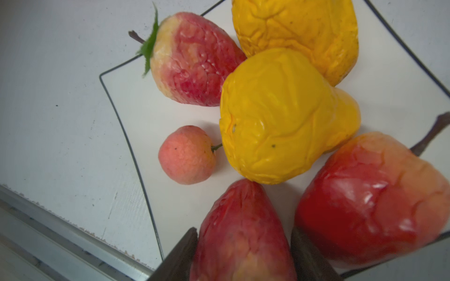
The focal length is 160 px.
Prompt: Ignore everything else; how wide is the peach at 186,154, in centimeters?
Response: 3.5 centimeters

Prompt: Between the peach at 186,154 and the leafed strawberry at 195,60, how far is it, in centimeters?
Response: 5.3 centimeters

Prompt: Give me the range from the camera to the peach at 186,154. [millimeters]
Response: 100 millimeters

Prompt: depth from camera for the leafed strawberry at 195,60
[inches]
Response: 3.6 inches

